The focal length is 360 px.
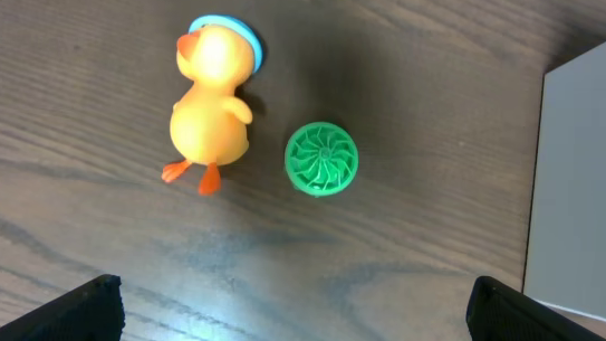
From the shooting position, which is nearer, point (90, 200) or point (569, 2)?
point (90, 200)

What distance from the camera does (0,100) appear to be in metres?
0.26

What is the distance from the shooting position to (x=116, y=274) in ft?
0.81

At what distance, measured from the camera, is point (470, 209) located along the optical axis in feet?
0.94

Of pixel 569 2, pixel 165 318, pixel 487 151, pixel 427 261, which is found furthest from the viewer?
pixel 569 2

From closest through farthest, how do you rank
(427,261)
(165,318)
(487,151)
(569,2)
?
(165,318)
(427,261)
(487,151)
(569,2)

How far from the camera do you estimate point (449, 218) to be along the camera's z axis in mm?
284

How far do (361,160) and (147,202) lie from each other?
0.531 ft

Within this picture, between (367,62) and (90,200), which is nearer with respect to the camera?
(90,200)

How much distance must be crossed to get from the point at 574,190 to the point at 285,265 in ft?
0.68

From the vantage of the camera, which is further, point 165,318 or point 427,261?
point 427,261

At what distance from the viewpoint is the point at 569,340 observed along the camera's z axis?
6.6cm

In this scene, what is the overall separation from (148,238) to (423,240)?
20.3cm

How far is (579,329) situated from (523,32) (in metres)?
0.32

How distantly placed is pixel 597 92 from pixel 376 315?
219 mm

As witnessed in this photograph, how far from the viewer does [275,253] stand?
0.866ft

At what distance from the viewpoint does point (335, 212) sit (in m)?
0.27

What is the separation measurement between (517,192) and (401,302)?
12.9 centimetres

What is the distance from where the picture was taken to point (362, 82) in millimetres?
293

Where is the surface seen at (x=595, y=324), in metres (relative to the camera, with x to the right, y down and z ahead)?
(0.224, 0.118, 0.285)

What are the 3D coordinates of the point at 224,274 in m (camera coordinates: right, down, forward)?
(-0.056, 0.074, 0.257)

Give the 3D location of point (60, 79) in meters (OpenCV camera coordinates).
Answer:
(-0.182, -0.068, 0.264)

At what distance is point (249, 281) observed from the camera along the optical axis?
25.9 cm
